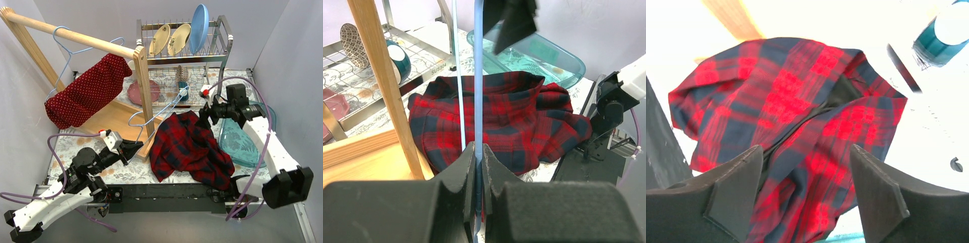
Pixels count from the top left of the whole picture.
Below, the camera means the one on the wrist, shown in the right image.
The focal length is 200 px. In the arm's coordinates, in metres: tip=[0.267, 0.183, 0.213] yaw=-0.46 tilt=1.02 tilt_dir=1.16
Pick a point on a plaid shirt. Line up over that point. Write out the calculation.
Plaid shirt: pixel (792, 111)
Spot straight below the gripper: (812, 150)
Error right in the picture ≈ -0.030 m
Error up in the picture ≈ 0.053 m
Picture right, in the arm's axes = (cos(yaw), sin(yaw)) = (cos(-0.46), sin(-0.46)) = (0.896, -0.444)
Picture up, in the arm's axes = (-sin(yaw), cos(yaw)) = (0.444, 0.896)
Move = error right * picture right + error up * picture up = -0.030 * (0.896, -0.444) + 0.053 * (0.444, 0.896) = (-0.003, 0.061) m
Target = tip + move = (0.267, 0.183) + (-0.003, 0.061) = (0.264, 0.244) m
Length of the move = sqrt((-0.003)^2 + 0.061^2) = 0.061 m
Lined up before moving (within 0.02 m)? 0.061 >= 0.02, so no
